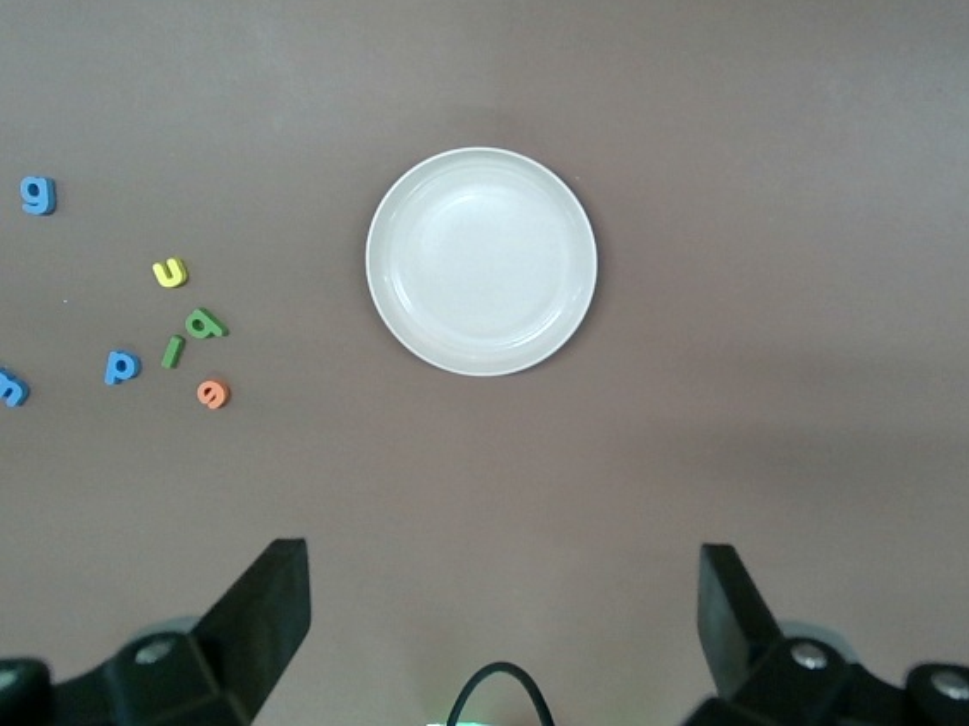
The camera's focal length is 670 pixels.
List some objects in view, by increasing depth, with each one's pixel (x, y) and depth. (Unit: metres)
blue plastic letter: [38, 193]; 0.585 m
white plate: [481, 261]; 0.592 m
yellow plastic letter: [172, 273]; 0.597 m
blue plastic letter: [122, 366]; 0.618 m
orange plastic letter: [213, 393]; 0.618 m
blue plastic letter: [14, 392]; 0.622 m

